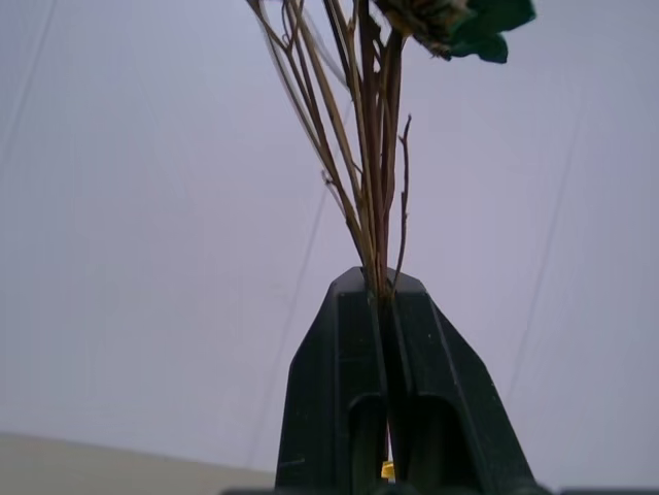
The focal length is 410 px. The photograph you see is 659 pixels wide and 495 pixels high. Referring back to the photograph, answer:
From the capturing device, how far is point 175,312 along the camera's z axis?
0.496m

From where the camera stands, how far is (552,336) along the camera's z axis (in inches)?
26.20

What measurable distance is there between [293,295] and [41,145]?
1.111 feet

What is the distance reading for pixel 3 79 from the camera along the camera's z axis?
43.4 cm

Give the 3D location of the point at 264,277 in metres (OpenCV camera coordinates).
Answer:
(-0.085, 0.036, 0.524)

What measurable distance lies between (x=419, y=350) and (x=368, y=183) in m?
0.035

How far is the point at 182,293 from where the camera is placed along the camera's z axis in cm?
49.8

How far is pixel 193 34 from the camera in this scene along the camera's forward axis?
1.586 feet

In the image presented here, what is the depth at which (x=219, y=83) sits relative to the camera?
49.3 cm

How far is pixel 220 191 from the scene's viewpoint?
50.3cm

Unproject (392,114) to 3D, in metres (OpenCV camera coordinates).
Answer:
(0.012, -0.027, 0.081)

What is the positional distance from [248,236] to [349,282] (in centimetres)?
44.6

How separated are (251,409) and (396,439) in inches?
19.82

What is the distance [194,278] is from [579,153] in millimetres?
639

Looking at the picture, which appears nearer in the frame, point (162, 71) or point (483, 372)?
point (483, 372)

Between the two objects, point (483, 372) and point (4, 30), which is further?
point (4, 30)

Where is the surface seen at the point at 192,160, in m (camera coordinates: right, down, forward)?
(-0.168, -0.109, 0.492)

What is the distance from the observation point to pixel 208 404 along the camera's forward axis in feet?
1.674

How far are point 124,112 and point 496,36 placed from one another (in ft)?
1.617

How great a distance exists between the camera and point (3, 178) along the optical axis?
1.444 ft

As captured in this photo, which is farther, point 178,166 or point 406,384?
point 178,166
